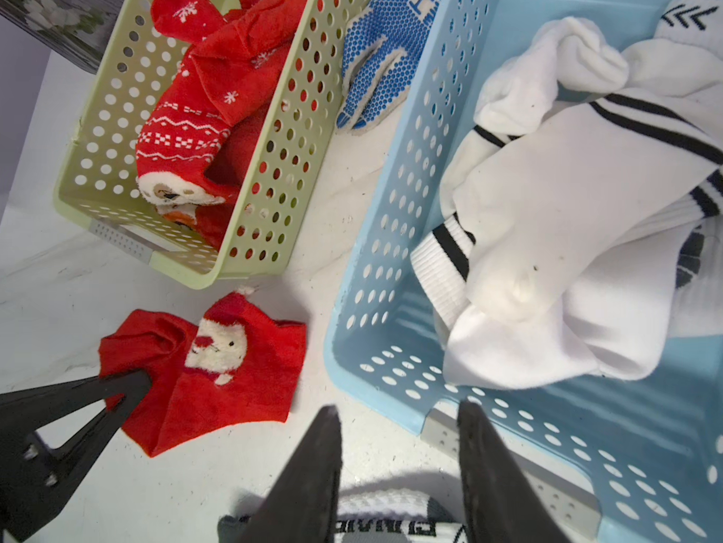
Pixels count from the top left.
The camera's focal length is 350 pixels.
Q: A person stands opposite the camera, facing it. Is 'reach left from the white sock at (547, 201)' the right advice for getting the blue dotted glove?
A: no
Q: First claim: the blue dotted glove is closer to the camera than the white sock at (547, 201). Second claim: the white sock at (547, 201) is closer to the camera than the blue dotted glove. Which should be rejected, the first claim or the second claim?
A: the first claim
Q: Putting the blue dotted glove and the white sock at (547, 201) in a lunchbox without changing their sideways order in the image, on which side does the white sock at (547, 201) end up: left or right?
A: right
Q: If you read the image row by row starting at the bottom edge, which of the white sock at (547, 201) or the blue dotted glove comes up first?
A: the white sock
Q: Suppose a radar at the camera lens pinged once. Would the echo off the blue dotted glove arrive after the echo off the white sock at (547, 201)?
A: yes
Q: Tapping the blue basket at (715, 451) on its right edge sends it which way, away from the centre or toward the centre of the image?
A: toward the centre
